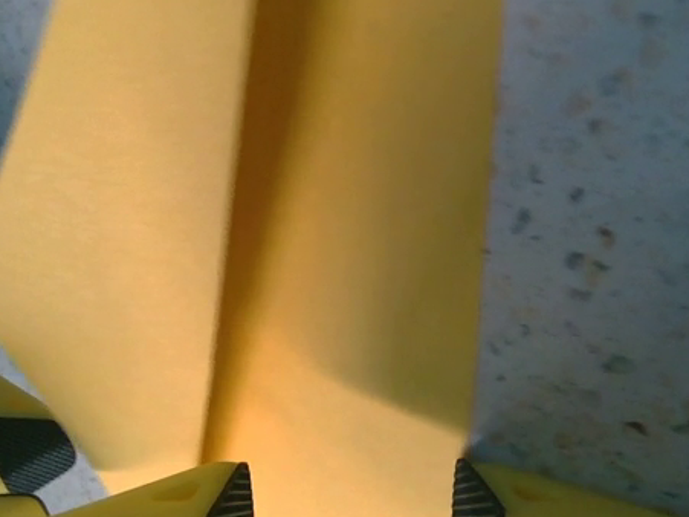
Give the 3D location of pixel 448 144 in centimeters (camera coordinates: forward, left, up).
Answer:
(7.7, -1.3, 1.5)

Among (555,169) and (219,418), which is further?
(219,418)

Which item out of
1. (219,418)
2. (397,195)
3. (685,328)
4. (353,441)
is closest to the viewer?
(685,328)

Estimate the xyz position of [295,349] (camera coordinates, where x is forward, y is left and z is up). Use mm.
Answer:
(111, 9, -17)

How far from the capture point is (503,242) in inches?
3.00

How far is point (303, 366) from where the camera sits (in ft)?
0.364

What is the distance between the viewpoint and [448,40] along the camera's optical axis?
0.240 feet

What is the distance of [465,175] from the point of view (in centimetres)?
7.7

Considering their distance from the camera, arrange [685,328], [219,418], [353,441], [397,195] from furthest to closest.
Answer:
[219,418], [353,441], [397,195], [685,328]

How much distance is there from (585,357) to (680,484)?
0.018m

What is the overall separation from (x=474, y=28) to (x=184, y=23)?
53mm

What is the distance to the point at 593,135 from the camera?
0.213ft

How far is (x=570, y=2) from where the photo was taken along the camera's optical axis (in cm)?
6.3

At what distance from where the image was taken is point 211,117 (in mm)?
103

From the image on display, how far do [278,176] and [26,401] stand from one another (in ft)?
0.352

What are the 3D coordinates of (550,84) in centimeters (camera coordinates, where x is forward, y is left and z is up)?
(6.7, -2.3, 1.9)

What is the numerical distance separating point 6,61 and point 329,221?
0.120 m

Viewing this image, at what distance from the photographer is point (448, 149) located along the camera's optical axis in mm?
78

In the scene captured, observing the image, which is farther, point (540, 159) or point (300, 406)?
point (300, 406)

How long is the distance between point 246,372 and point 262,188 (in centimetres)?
4.0

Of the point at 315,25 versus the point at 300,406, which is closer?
the point at 315,25

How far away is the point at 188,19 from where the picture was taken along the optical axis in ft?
0.326
